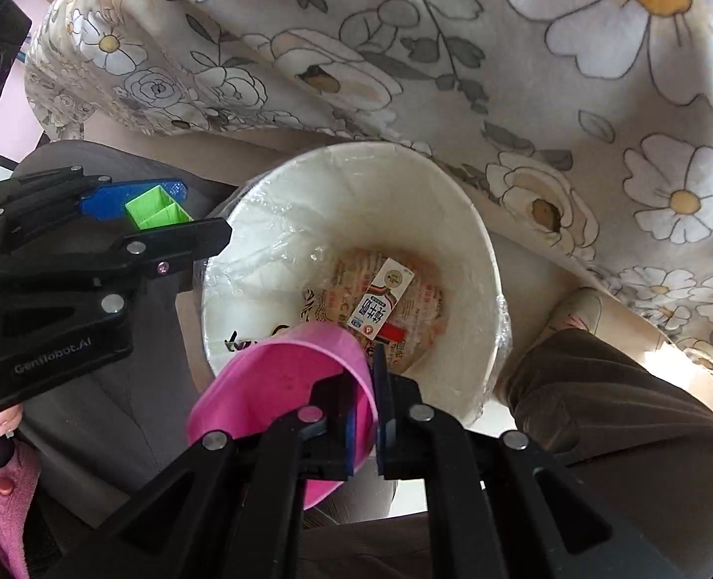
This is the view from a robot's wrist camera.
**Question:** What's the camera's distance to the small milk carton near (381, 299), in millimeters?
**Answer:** 449

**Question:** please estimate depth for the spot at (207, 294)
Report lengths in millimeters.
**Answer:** 243

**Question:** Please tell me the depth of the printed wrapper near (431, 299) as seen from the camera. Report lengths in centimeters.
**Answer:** 47.0

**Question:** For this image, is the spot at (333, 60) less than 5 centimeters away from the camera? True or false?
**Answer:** false

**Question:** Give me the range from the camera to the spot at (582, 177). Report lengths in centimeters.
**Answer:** 10.6

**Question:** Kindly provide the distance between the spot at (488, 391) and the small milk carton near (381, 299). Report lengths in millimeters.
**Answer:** 273

